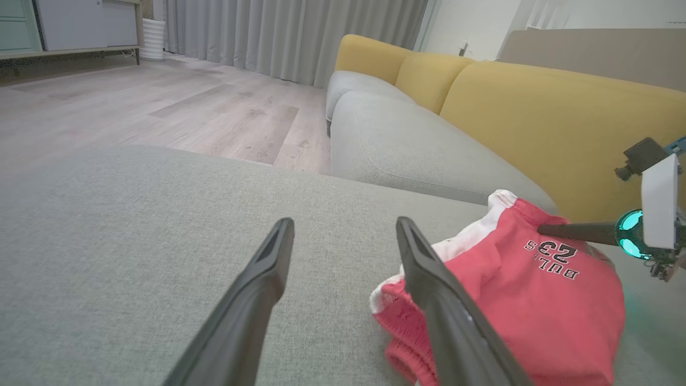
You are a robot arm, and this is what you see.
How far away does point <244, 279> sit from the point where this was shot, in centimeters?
7.6
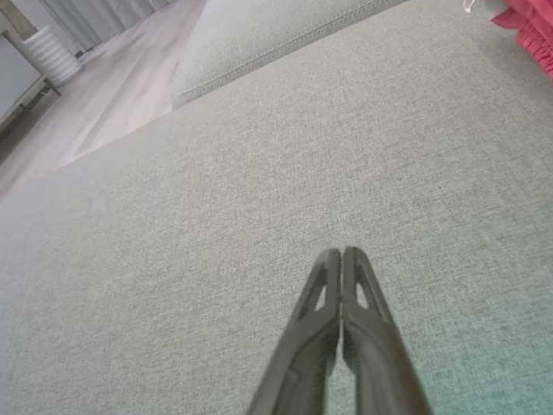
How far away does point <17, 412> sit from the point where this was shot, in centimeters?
22.4
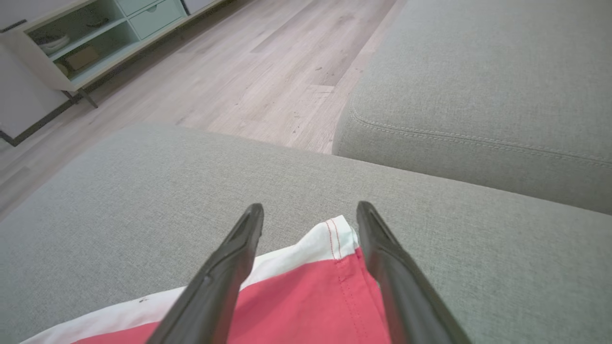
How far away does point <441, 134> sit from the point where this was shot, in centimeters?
32.2
